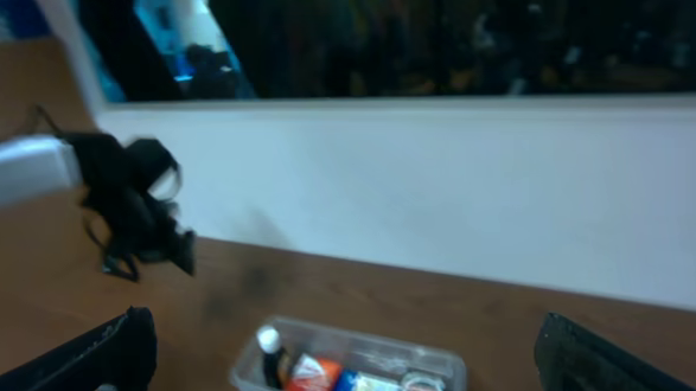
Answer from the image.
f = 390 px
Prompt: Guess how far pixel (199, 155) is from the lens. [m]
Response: About 0.973m.

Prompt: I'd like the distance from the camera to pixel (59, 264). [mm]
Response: 1045mm or so.

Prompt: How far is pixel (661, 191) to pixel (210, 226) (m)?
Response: Approximately 1.015m.

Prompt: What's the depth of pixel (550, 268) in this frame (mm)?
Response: Estimated at 770mm.

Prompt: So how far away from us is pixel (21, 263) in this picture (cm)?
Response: I'd say 104.9cm.

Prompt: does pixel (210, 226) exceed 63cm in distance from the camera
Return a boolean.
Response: True

